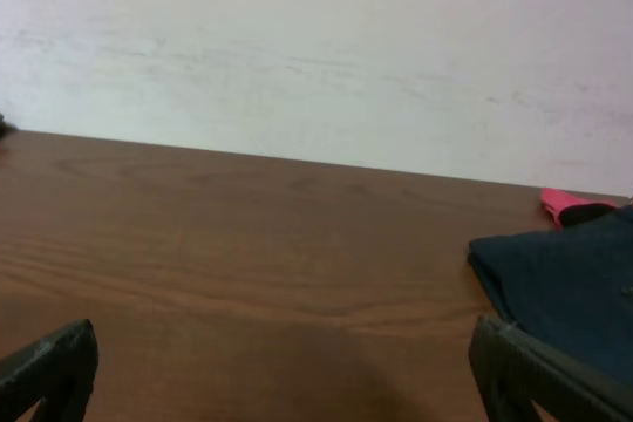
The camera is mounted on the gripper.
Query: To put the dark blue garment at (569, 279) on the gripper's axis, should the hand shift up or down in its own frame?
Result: Down
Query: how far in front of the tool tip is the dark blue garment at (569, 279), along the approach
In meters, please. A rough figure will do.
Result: 0.22m
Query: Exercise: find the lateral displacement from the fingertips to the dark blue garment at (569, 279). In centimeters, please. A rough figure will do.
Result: Right: 27cm
